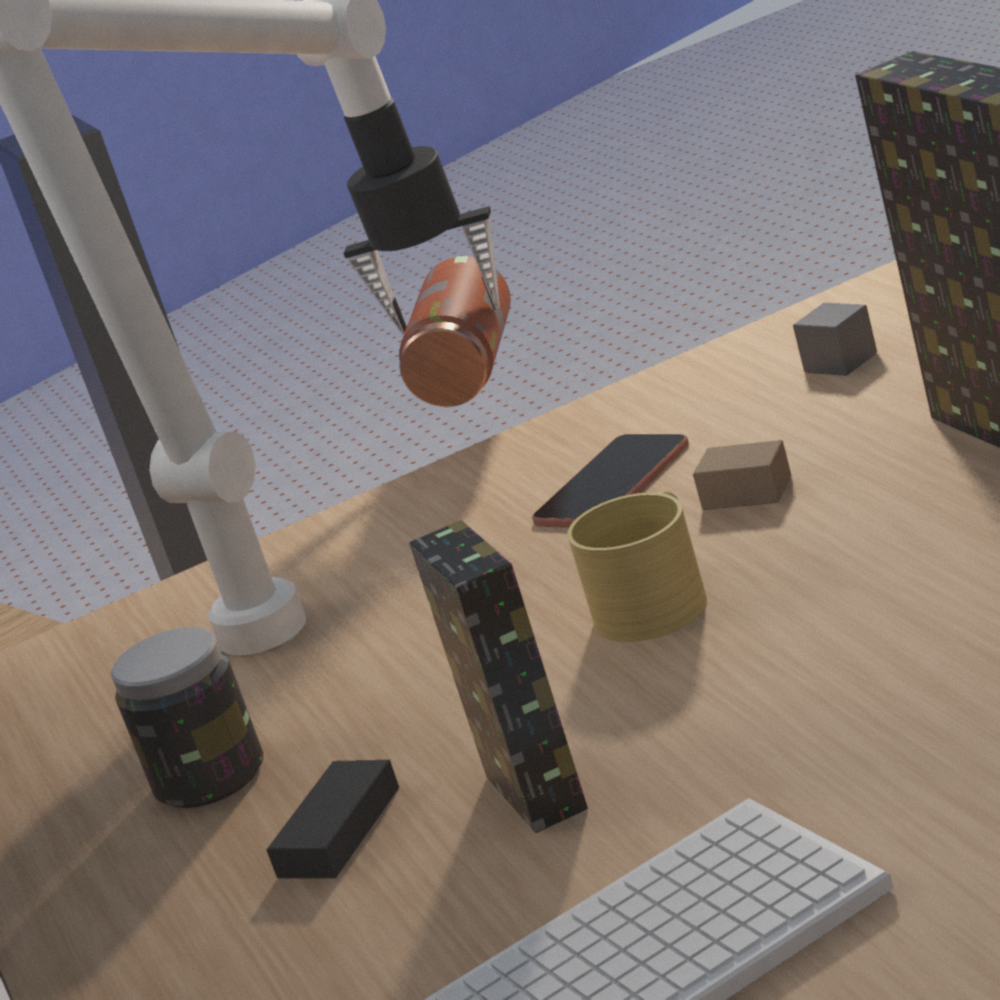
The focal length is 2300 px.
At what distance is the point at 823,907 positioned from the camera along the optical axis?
1271 mm

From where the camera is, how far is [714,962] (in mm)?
1249

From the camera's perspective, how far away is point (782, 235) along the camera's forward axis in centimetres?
504.6

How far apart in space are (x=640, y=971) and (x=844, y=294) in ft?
3.31

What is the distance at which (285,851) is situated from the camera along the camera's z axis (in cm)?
147.0

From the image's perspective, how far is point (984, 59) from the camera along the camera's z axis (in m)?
5.81

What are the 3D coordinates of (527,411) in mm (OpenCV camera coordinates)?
(54, -174, 4535)

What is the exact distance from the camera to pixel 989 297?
5.494 ft

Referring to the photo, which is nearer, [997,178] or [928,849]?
[928,849]

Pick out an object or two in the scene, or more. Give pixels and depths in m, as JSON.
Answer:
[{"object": "jar", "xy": [453, 334], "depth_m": 1.956}, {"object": "mug", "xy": [639, 572], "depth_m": 1.614}]

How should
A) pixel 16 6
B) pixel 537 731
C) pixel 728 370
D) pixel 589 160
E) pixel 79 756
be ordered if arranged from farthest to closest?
pixel 589 160, pixel 728 370, pixel 79 756, pixel 16 6, pixel 537 731

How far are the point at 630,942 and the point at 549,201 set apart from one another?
4581mm

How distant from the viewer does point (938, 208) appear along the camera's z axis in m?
1.69

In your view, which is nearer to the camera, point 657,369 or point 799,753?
point 799,753

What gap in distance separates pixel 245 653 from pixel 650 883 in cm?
54.5

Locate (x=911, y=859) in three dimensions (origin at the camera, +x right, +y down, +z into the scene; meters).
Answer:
(0.234, 0.205, 1.312)

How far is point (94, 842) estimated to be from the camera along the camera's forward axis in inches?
62.81

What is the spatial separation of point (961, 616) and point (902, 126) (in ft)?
1.25
